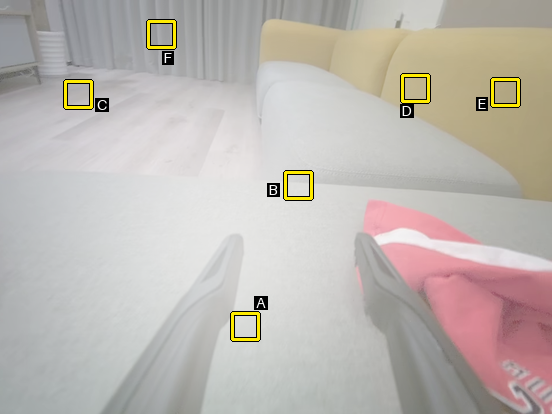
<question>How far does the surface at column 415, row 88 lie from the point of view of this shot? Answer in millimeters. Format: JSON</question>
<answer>{"estimate_mm": 1159}</answer>
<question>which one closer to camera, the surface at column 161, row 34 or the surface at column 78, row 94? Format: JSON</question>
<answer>{"estimate": "surface at column 78, row 94"}</answer>
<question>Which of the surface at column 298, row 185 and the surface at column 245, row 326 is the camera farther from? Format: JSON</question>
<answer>{"estimate": "surface at column 298, row 185"}</answer>
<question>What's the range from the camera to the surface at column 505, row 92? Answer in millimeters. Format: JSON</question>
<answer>{"estimate_mm": 712}</answer>
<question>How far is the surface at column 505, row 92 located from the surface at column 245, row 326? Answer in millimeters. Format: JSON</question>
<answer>{"estimate_mm": 924}</answer>
